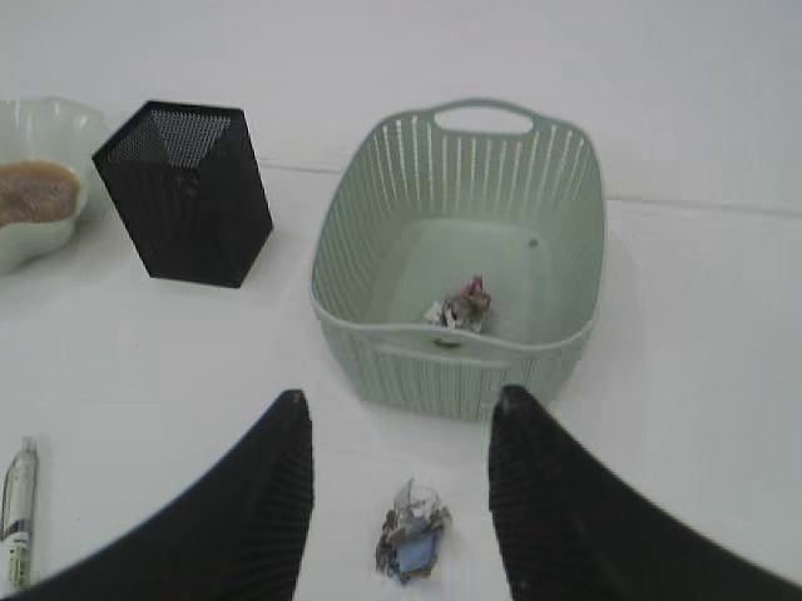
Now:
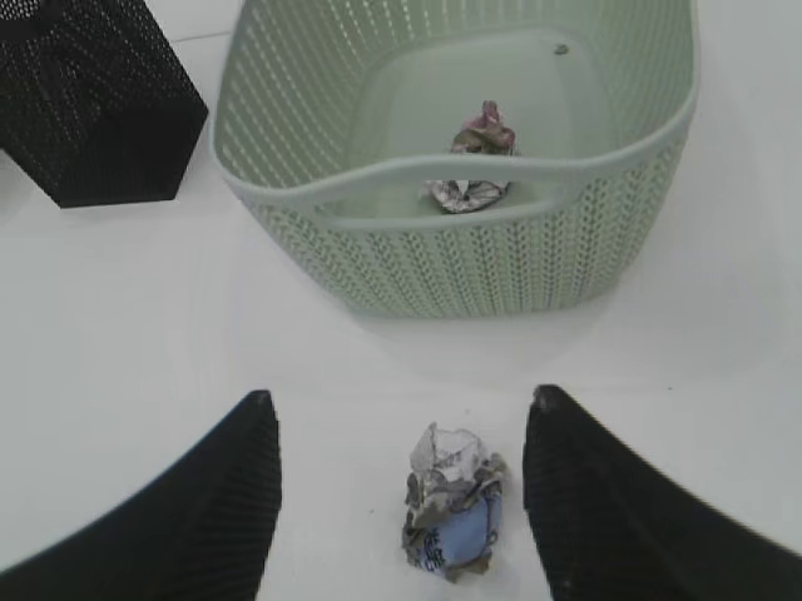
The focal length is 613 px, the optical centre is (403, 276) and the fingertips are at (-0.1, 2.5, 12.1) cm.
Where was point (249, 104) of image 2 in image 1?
[328, 255]
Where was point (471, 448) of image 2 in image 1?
[432, 499]
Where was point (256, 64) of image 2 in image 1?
[334, 229]
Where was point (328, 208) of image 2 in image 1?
[376, 339]
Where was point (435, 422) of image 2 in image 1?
[413, 478]
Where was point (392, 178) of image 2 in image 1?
[418, 333]
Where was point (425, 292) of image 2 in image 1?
[418, 396]
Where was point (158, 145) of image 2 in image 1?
[238, 251]
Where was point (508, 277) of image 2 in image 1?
[472, 399]
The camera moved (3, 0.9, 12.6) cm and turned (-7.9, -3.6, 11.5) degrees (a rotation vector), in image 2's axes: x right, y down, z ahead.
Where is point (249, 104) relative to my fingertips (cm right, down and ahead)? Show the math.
Match in image 1: (328, 255)
Lens distortion: small
Without the rotation = (328, 255) rotated by (7.9, 3.6, -11.5) degrees = (355, 182)
Shift in x = 355 - 249 = 106 px
Pixels from centre = 355 - 403 = -48 px
Depth = (focal length * move right - pixels from centre * move ahead) / shift = (613 * 3 - (-48) * 12.6) / 106 = (1839 - (-604.8)) / 106 = 2443.8 / 106 = 23.1 cm
Right of the camera = (x - centre x) * depth / focal length = (249 - 403) * 23.1 / 613 = -5.8 cm
Down from the camera = (y - centre y) * depth / focal length = (104 - 276) * 23.1 / 613 = -6.5 cm
From the fingertips = (right, down, depth) - fingertips = (-5.8, -6.5, 23.1) - (-0.1, 2.5, 12.1) = (-5.7, -9.0, 11.0) cm
Between the fingers? no
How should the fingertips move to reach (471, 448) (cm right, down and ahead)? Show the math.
Match in image 1: (432, 499)
Lens distortion: small
Without the rotation = (432, 499) rotated by (7.9, 3.6, -11.5) degrees = (503, 395)
Shift in y = 395 - 448 = -53 px
Pixels from centre = 395 - 276 = 119 px
Depth = (focal length * move down - pixels from centre * move ahead) / shift = (613 * 0.9 - 119 * 12.6) / (-53) = (551.7 - 1499.4) / (-53) = -947.7 / (-53) = 17.9 cm
Right of the camera = (x - centre x) * depth / focal length = (471 - 403) * 17.9 / 613 = 2.0 cm
Down from the camera = (y - centre y) * depth / focal length = (448 - 276) * 17.9 / 613 = 5.0 cm
From the fingertips = (right, down, depth) - fingertips = (2.0, 5.0, 17.9) - (-0.1, 2.5, 12.1) = (2.1, 2.5, 5.8) cm
Between the fingers? no
